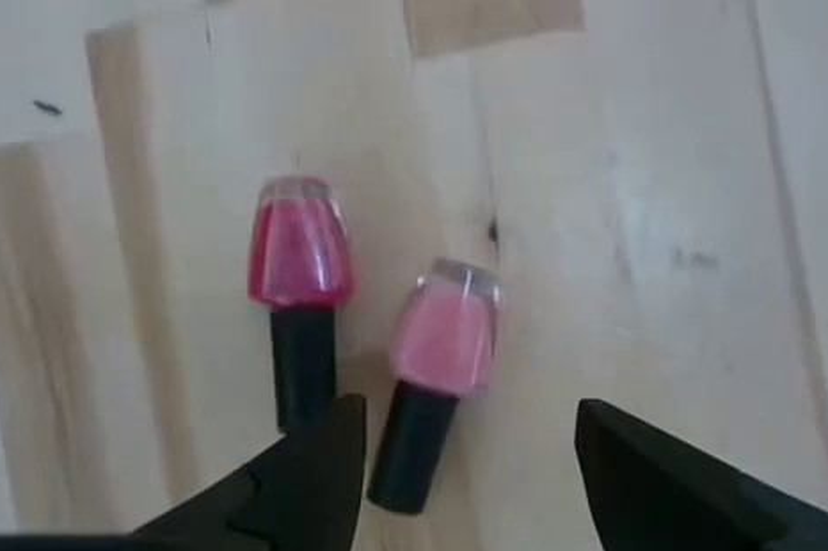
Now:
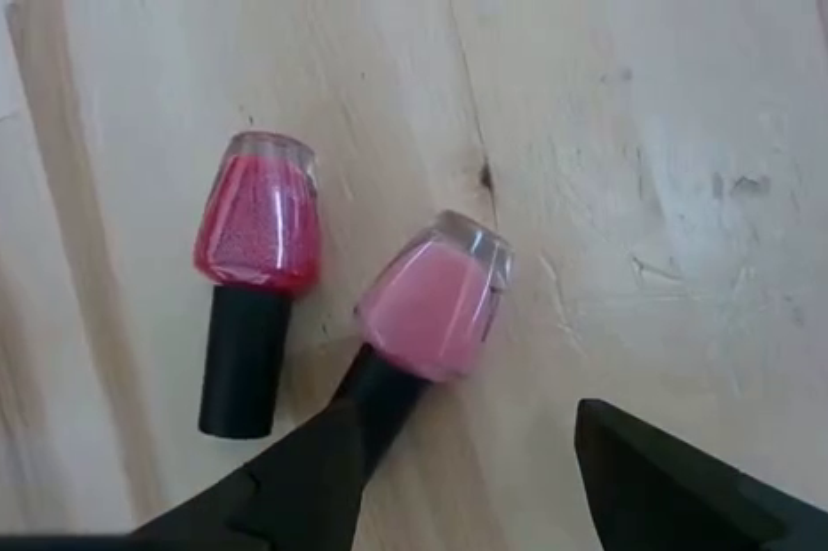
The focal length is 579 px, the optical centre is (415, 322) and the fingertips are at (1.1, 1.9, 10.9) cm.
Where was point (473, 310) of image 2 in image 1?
[476, 343]
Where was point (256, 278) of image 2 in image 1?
[301, 301]
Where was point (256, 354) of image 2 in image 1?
[312, 369]
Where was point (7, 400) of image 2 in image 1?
[59, 383]
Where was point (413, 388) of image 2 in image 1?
[432, 405]
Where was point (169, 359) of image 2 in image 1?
[212, 362]
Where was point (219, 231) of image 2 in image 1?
[269, 261]
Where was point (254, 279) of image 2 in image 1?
[300, 303]
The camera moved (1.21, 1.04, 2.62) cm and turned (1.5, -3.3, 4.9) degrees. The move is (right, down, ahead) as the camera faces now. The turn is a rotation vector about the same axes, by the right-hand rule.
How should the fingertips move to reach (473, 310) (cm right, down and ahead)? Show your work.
In image 1: (476, 343)
Lens distortion: small
With the camera's turn undone = (476, 343) rotated by (-1.5, 3.3, -4.9) degrees = (512, 352)
Parallax in y = 352 - 310 = 42 px
Pixels from centre = 352 - 322 = 30 px
Depth = (focal length * move down - pixels from centre * move ahead) / parallax = (579 * 1.04 - 30 * 2.62) / 42 = (602.16 - 78.6) / 42 = 523.56 / 42 = 12.5 cm
Right of the camera = (x - centre x) * depth / focal length = (473 - 415) * 12.5 / 579 = 1.3 cm
Down from the camera = (y - centre y) * depth / focal length = (310 - 322) * 12.5 / 579 = -0.3 cm
From the fingertips = (right, down, depth) - fingertips = (1.3, -0.3, 12.5) - (1.1, 1.9, 10.9) = (0.2, -2.2, 1.6) cm
Would closing now pinch that exact spot? no
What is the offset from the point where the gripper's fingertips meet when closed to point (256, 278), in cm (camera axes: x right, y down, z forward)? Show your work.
In image 1: (301, 301)
Lens distortion: small
With the camera's turn undone = (301, 301) rotated by (-1.5, 3.3, -4.9) degrees = (335, 325)
Parallax in x = 335 - 256 = 79 px
Pixels from centre = 335 - 415 = -80 px
Depth = (focal length * move right - pixels from centre * move ahead) / parallax = (579 * 1.21 - (-80) * 2.62) / 79 = (700.59 - (-209.6)) / 79 = 910.19 / 79 = 11.5 cm
Right of the camera = (x - centre x) * depth / focal length = (256 - 415) * 11.5 / 579 = -3.2 cm
Down from the camera = (y - centre y) * depth / focal length = (278 - 322) * 11.5 / 579 = -0.9 cm
From the fingertips = (right, down, depth) - fingertips = (-3.2, -0.9, 11.5) - (1.1, 1.9, 10.9) = (-4.3, -2.8, 0.6) cm
Would closing now pinch that exact spot? no
